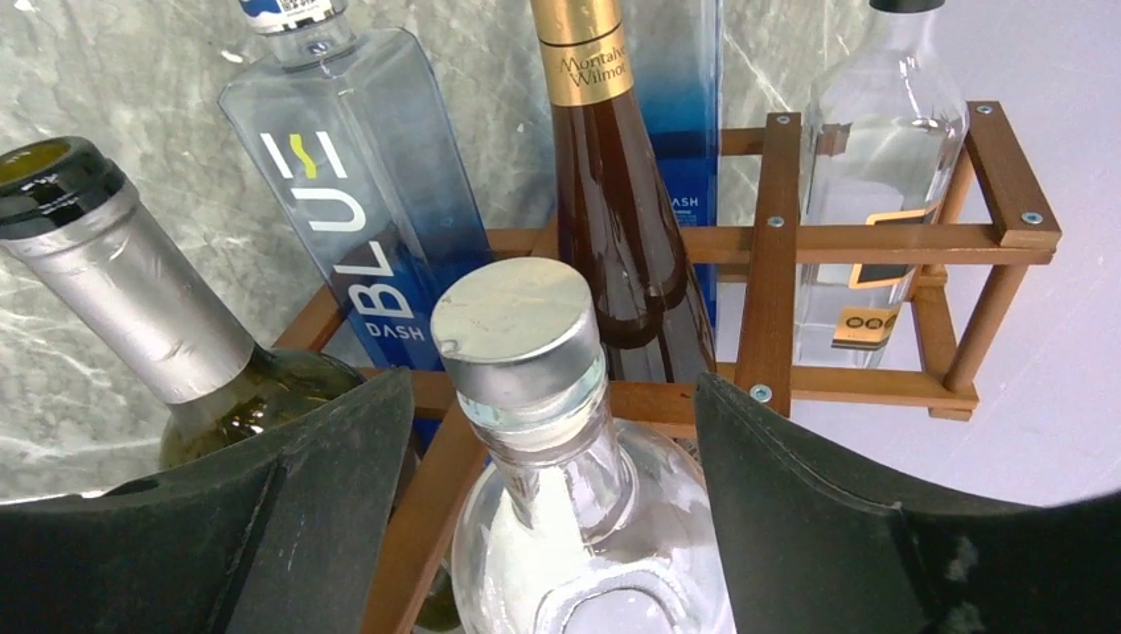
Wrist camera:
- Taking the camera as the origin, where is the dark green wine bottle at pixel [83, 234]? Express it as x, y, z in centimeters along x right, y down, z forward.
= [-10.9, -1.8, 12.7]
